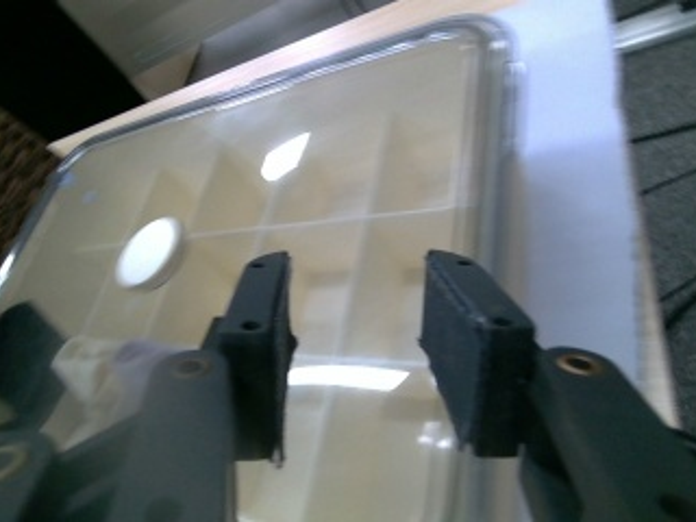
how far is it point <581, 203> to point <581, 312>
In m, please. Digits only.
Answer:
0.052
Point <296, 412> — depth (m)? Digits only.
Answer:
0.225
From where the camera stands, is point <146, 53> or point <581, 203> closer?
Answer:
point <581, 203>
How far off is point <296, 412> from point <146, 53> (m)? Digits only.
Answer:
1.663
